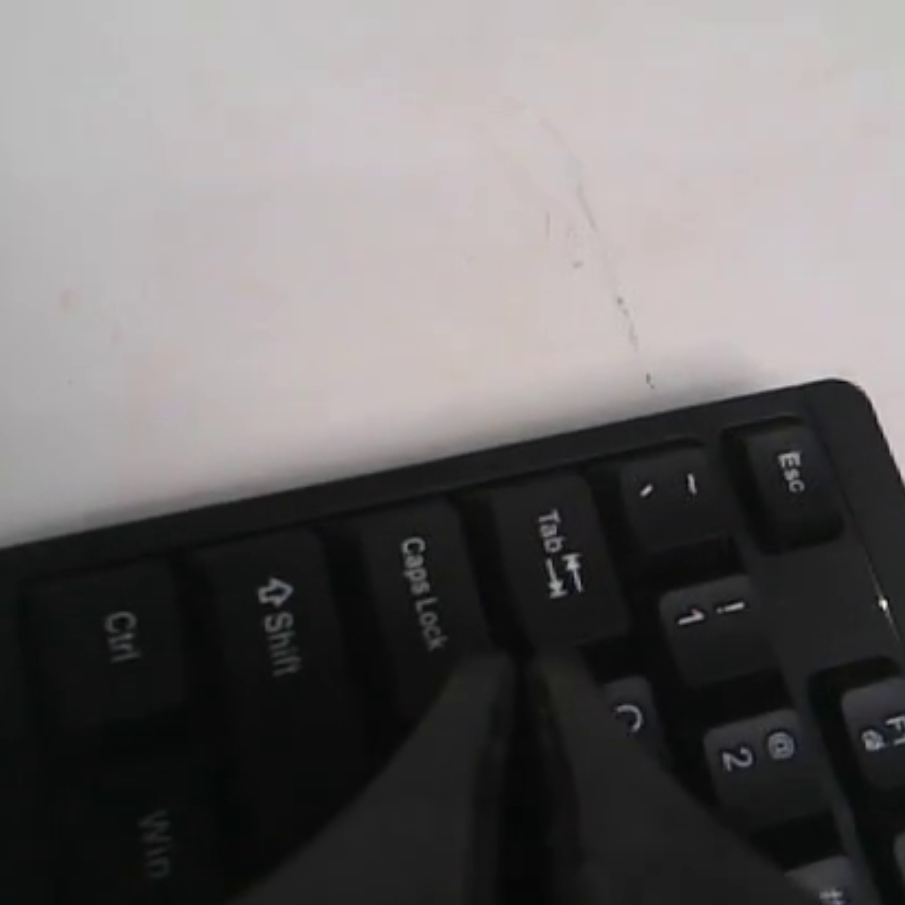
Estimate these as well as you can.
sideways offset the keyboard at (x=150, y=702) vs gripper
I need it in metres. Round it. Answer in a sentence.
For the fingers to line up with the keyboard at (x=150, y=702), the hand should shift 0.04 metres left.
